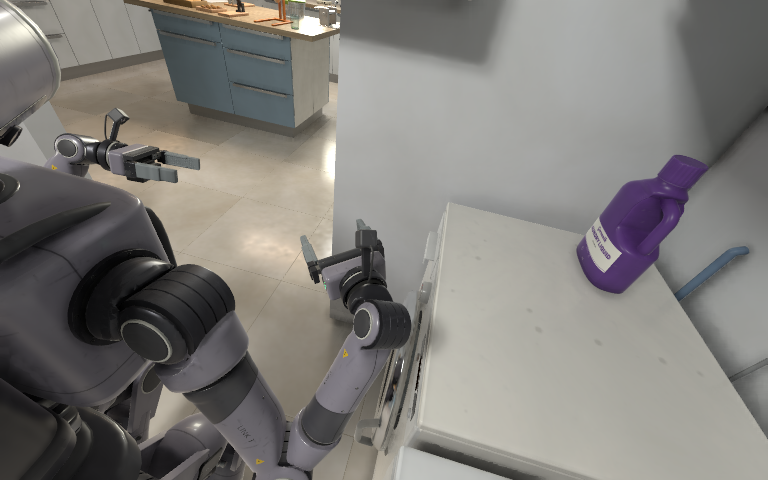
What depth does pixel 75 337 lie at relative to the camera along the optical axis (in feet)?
1.067

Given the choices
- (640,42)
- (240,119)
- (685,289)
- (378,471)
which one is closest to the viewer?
(640,42)

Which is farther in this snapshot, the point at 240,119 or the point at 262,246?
the point at 240,119

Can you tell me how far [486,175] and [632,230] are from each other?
0.370 metres

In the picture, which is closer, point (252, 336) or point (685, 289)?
point (685, 289)

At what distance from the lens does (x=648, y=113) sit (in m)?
0.701

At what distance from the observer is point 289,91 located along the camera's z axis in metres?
2.618

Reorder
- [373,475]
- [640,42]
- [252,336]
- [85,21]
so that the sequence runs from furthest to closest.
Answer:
[85,21] → [252,336] → [373,475] → [640,42]

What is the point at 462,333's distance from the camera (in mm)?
551

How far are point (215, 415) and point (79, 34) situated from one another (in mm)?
4737

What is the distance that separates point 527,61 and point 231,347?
0.806 meters

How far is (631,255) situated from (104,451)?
0.994 m

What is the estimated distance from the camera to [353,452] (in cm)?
111.0

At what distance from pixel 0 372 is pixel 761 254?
1193 millimetres

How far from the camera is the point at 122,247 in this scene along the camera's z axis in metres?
0.353

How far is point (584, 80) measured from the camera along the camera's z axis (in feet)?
2.265

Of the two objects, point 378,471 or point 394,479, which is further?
point 378,471

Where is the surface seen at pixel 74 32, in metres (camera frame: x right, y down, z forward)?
(-3.195, -2.142, 3.150)

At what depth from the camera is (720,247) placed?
667 mm

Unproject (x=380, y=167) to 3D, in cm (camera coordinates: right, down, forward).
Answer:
(-1.1, -22.4, 94.2)

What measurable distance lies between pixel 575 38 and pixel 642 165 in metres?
0.365

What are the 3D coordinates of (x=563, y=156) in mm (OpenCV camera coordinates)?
(471, -219, 801)

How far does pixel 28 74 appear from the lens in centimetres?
31.1
